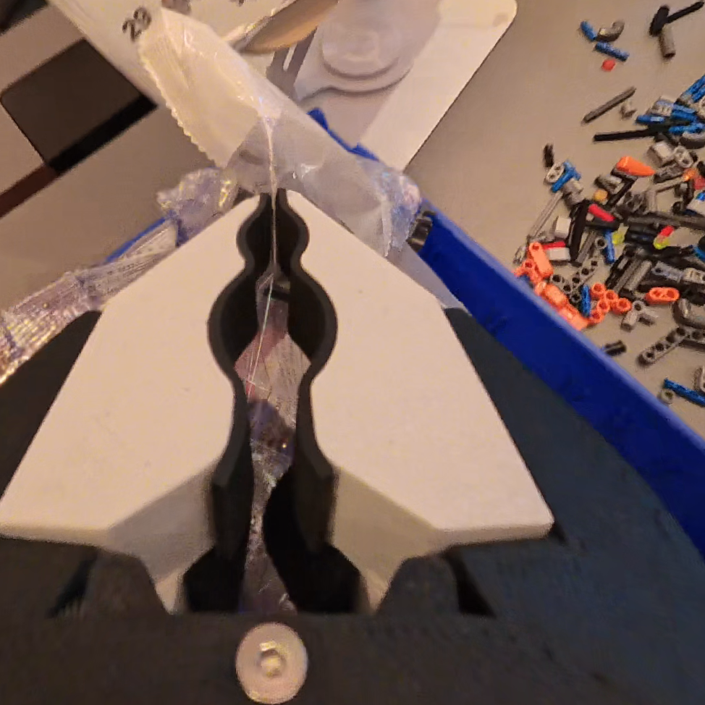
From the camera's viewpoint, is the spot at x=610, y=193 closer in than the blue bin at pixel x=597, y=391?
No.
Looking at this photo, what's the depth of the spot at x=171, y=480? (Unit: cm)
6.9 cm.
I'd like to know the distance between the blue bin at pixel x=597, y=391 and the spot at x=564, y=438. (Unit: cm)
The distance is about 21.4 cm.
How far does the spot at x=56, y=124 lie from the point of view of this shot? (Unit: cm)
About 42.3 cm.
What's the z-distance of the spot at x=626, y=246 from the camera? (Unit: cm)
The depth is 38.5 cm.
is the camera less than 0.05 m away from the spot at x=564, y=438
No.
